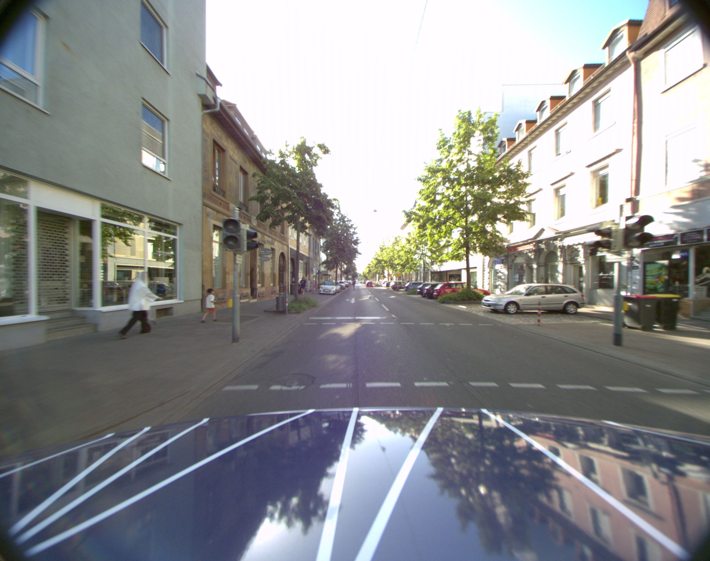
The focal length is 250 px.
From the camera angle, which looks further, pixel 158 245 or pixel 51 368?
pixel 158 245

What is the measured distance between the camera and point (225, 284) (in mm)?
12066

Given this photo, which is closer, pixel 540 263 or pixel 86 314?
pixel 86 314

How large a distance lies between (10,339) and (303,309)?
8.19 m

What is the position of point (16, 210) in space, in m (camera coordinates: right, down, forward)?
(-6.39, -1.36, 4.69)

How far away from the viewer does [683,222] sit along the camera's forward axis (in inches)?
380

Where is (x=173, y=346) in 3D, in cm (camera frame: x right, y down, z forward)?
(-431, 150, 588)

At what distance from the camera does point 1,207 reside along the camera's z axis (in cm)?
450

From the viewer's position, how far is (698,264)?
1082 centimetres

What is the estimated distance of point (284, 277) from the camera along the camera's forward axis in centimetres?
2252

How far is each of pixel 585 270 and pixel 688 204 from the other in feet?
16.6

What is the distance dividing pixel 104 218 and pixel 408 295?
2547cm

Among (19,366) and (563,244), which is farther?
(563,244)

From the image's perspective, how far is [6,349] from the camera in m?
4.47

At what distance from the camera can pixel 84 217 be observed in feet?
19.2

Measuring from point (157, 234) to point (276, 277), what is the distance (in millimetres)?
10255

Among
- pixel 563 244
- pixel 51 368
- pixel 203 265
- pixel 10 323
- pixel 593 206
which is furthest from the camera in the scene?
pixel 563 244

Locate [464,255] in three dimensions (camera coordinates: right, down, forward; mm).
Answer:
(7670, -1947, 17599)

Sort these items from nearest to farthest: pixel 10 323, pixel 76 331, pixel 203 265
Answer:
pixel 10 323 → pixel 76 331 → pixel 203 265

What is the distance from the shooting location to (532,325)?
877 cm

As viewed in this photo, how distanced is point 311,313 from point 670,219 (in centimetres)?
1562

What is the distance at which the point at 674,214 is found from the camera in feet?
32.5

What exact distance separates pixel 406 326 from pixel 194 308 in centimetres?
812
